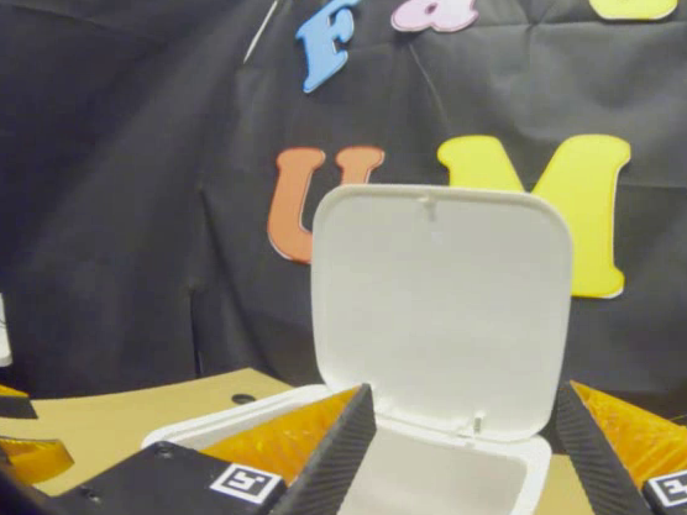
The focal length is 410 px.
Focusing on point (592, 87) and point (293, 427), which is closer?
point (293, 427)

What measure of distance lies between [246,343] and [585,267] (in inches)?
35.03

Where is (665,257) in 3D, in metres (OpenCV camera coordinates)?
(0.444, 0.013, 0.416)

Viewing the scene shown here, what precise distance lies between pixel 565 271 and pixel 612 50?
23.75 inches

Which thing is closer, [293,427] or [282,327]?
[293,427]

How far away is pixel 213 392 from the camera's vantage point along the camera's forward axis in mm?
826

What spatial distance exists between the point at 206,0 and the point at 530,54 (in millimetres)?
1095

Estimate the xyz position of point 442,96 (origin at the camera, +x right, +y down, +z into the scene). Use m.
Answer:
(0.181, -0.358, 0.695)

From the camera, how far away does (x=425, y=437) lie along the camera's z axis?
10.07 inches

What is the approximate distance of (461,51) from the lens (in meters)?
0.674

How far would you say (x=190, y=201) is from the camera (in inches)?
43.46

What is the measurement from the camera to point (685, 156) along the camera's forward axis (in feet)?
1.300

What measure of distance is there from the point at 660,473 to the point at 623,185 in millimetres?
559

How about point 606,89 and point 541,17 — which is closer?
point 606,89

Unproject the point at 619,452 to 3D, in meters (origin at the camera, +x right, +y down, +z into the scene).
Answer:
(0.069, 0.067, 0.078)

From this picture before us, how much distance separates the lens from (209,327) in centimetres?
115.7

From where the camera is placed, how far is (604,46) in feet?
1.582

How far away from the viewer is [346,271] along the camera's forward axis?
28.7cm

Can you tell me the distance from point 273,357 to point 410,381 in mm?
776

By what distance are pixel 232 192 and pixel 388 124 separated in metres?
0.521

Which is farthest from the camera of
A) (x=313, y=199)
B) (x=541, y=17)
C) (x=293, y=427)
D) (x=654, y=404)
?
(x=313, y=199)

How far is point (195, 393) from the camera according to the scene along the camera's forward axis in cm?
80.7

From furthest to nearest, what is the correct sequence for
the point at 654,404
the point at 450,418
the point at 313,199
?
the point at 313,199
the point at 654,404
the point at 450,418
